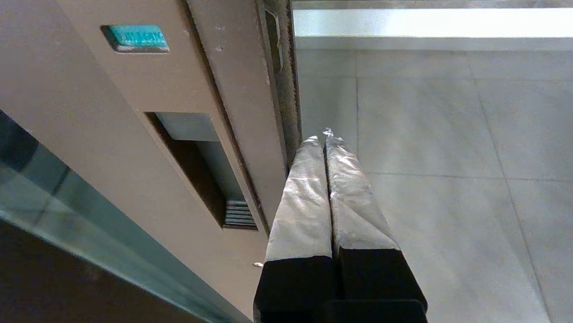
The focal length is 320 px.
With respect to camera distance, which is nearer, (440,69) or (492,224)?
(492,224)

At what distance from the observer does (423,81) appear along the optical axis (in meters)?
1.507

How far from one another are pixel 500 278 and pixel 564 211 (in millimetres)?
382

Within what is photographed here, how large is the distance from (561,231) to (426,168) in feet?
1.626

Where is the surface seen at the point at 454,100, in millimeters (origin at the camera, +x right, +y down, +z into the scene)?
(776, -282, 1434)

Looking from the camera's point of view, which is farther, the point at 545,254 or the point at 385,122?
the point at 385,122

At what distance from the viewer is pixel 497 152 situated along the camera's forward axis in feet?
4.177

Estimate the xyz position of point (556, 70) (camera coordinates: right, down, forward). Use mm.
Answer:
(1294, -439, 1473)

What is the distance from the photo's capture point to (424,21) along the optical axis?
5.021 feet

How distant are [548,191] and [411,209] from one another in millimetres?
529

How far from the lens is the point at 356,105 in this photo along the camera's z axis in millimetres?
1460

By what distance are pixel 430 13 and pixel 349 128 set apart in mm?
701

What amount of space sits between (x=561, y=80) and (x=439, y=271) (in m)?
1.139

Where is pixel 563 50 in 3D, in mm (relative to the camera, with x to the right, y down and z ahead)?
(1382, -553, 1530)

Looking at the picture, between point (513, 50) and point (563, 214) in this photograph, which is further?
point (513, 50)

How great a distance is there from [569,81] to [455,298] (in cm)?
119.7

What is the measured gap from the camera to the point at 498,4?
141.3 cm

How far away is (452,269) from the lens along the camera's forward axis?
3.456 feet

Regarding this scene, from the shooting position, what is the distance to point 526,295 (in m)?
0.985

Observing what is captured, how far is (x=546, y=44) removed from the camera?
1.543 meters

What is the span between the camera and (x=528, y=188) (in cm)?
117.8
